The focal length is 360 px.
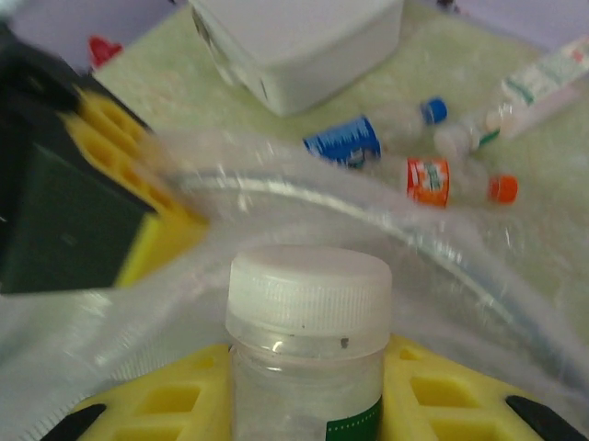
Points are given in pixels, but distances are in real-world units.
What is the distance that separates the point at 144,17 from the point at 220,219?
69.4 cm

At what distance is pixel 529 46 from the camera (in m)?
0.49

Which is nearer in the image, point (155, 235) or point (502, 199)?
point (155, 235)

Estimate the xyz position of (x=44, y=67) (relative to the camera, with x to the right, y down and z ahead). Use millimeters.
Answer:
(-82, -50, 115)

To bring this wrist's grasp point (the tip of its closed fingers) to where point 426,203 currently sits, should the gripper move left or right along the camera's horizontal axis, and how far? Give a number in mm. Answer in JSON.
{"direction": "right", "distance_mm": 131}

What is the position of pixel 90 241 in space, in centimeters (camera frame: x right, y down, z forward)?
(-6.5, 0.6, 11.2)

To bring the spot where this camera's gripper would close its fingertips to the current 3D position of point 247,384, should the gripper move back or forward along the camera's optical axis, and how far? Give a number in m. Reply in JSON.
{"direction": "back", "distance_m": 0.021}

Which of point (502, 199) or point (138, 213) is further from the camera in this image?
point (502, 199)

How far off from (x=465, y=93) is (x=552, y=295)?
0.886 ft

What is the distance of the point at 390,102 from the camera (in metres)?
0.48

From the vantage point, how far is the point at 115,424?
5.8 cm

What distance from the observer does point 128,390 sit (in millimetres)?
66

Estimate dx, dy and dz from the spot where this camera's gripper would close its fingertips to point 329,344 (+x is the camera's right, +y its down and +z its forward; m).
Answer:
(0.005, -0.012, -0.022)

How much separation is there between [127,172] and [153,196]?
0.038 feet

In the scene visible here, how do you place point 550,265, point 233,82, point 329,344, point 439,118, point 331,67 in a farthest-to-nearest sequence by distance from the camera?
point 233,82 → point 331,67 → point 439,118 → point 550,265 → point 329,344

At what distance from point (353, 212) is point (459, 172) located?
29.5 cm

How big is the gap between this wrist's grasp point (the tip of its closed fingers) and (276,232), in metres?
0.06

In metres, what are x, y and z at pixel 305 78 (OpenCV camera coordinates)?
(0.010, -0.176, 0.440)

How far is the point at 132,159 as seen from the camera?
127mm

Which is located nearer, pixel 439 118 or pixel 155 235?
pixel 155 235

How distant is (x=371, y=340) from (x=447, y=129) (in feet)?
1.26

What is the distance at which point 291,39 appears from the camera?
0.42 meters

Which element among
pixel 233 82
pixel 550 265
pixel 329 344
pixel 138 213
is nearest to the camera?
pixel 329 344

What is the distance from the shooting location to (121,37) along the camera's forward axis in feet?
2.15

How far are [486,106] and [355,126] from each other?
17.7cm

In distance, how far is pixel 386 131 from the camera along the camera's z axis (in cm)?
45.3

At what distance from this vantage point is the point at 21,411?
23.2 centimetres
